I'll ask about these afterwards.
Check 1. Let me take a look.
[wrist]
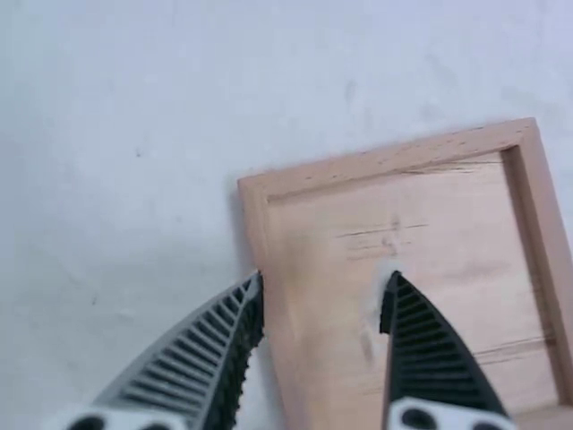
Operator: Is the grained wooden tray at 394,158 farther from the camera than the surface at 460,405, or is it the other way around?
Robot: the grained wooden tray at 394,158
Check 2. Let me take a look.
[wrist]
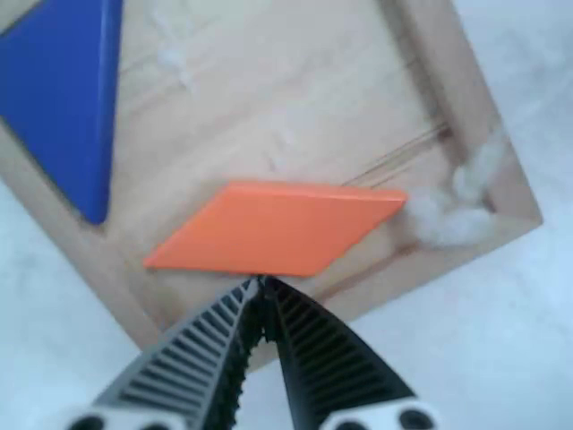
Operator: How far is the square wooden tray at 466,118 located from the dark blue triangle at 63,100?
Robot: ~11.6 cm
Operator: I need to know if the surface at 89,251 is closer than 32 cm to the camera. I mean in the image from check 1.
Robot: yes
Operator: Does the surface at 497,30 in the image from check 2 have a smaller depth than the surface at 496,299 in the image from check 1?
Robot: yes
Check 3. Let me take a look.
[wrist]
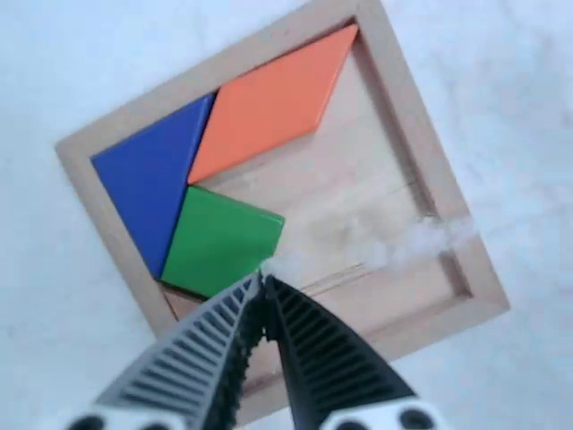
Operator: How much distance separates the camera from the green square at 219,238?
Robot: ~15.2 cm
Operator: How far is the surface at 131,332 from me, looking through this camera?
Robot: ~16.3 cm
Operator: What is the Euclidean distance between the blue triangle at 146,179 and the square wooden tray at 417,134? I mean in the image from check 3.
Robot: ~10.0 cm
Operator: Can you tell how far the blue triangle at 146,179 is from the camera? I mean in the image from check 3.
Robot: ~14.9 cm
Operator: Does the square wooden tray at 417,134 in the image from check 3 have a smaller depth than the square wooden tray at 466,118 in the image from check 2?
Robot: no
